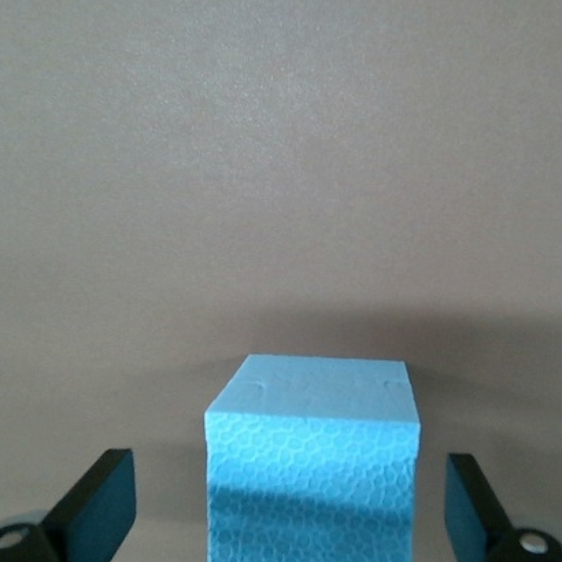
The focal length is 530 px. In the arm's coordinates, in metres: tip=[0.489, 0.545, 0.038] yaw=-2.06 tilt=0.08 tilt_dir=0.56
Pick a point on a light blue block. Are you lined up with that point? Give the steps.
Light blue block: at (313, 436)
Going straight down, the gripper lands at: (294, 463)
Gap right in the image ≈ 0.008 m
Gap up in the image ≈ 0.019 m
Image right, in the arm's axes = (cos(yaw), sin(yaw)) = (cos(-2.06), sin(-2.06)) = (-0.470, -0.883)
Image up, in the arm's axes = (-sin(yaw), cos(yaw)) = (0.883, -0.470)
Move = gap right * image right + gap up * image up = 0.008 * (-0.470, -0.883) + 0.019 * (0.883, -0.470) = (0.013, -0.016) m
Goal = tip + move = (0.489, 0.545) + (0.013, -0.016) = (0.502, 0.529) m
Length of the move = sqrt(0.013^2 + (-0.016)^2) = 0.021 m
Lined up (within 0.02 m)? 0.021 >= 0.02, so no
